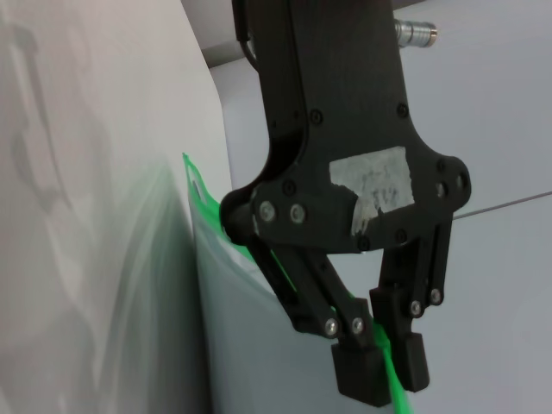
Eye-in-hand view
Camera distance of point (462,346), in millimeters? Estimated at 482 mm.
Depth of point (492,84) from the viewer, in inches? 24.9 in from the camera.
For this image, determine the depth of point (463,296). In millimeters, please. I'd estimate 506 mm.
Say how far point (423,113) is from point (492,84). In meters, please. Straight line: 0.087 m.
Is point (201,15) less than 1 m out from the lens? Yes.
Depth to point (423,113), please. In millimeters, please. 636 mm.
